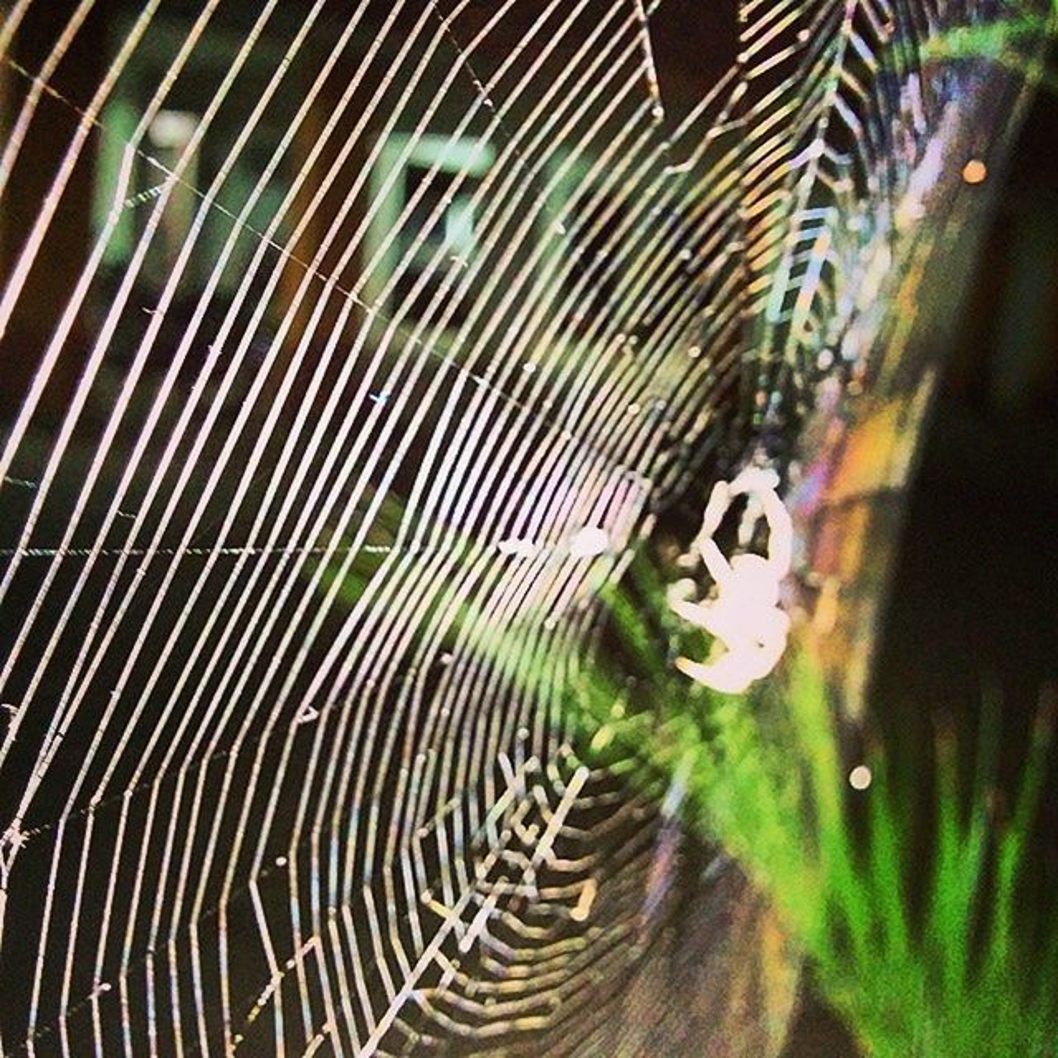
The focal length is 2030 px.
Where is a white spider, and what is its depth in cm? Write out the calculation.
Position in the image: (739, 589)
Edges: (728, 693), (756, 468)
Apparent span = sqrt((756 - 728)^2 + (693 - 468)^2) = 227 px
Actual span ≈ 2.6 cm
Depth = focal length * actual span / apparent span = 2030 * 2.6 / 227 = 23.3 cm
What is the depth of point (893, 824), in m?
0.234
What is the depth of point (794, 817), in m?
0.233
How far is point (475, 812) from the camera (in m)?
0.230
